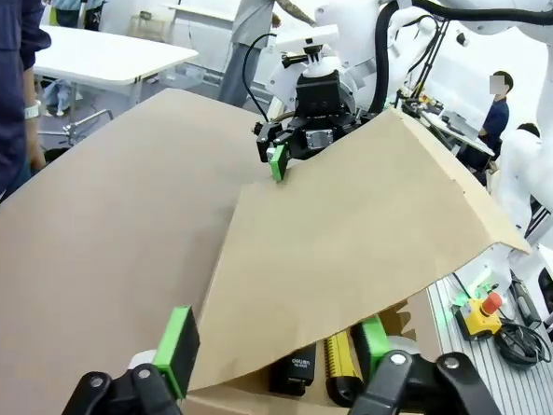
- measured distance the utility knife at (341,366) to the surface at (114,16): 4.239 m
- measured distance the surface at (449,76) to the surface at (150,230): 2.417 m
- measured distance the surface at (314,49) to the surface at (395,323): 0.354 m
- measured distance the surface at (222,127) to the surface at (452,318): 0.640 m
